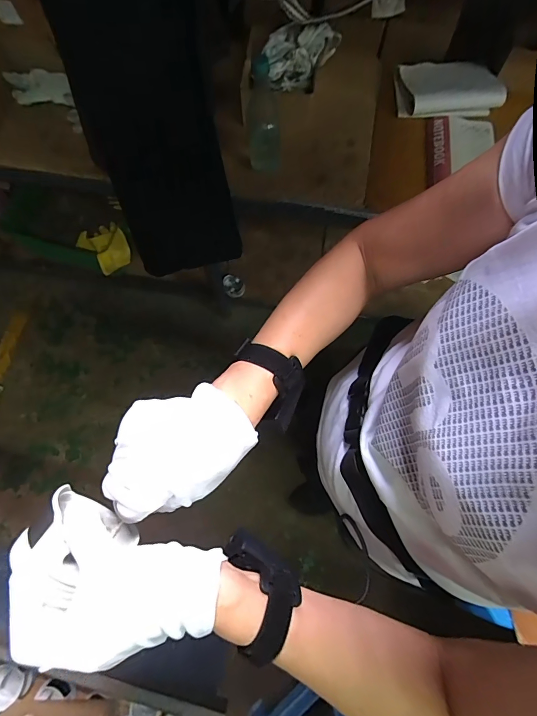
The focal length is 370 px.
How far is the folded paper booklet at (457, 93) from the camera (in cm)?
85.6
